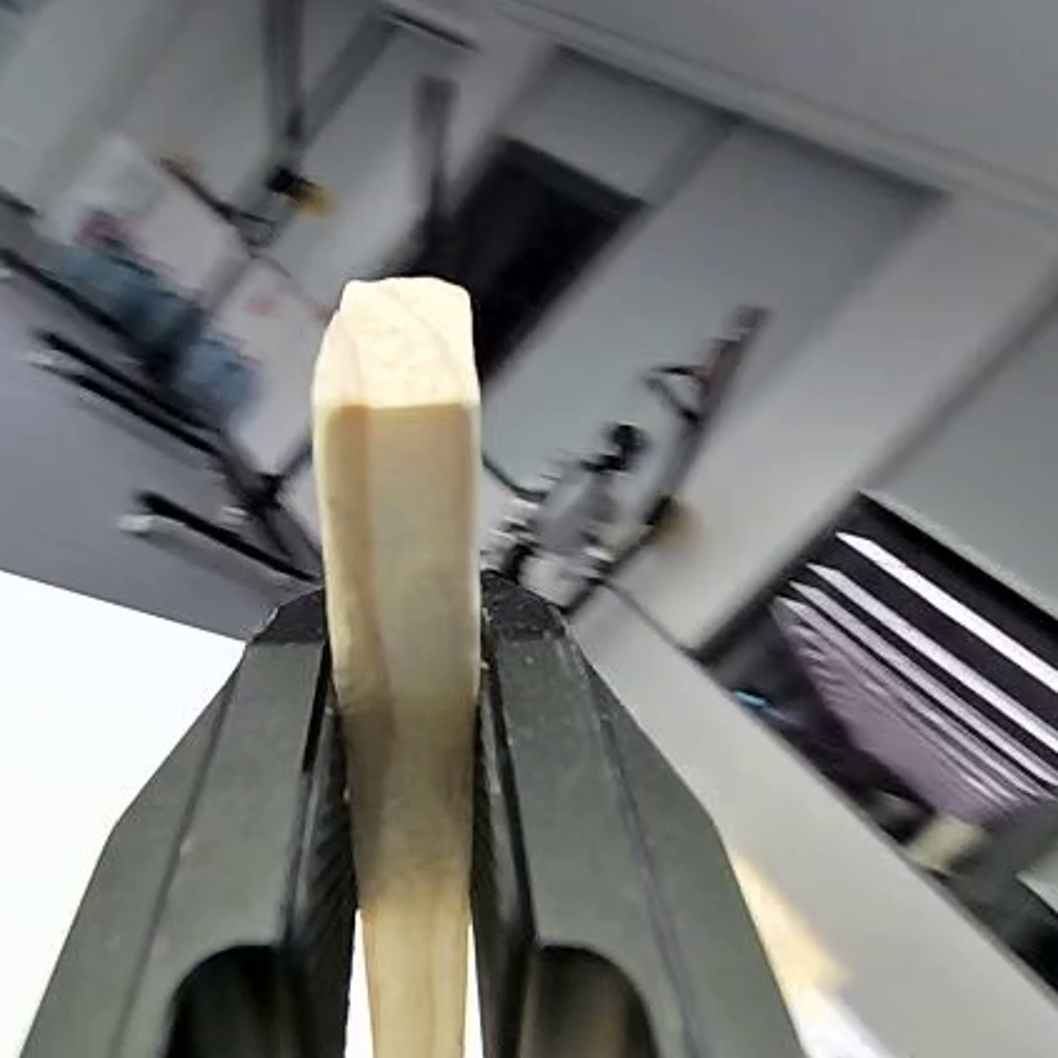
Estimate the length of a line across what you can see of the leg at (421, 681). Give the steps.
Real size ≈ 1.4 cm
Edges: (333, 681), (478, 681)
Size in the image = 478 - 333 = 145 px
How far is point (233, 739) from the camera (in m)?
0.069
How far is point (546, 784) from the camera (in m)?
0.061
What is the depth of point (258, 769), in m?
0.065
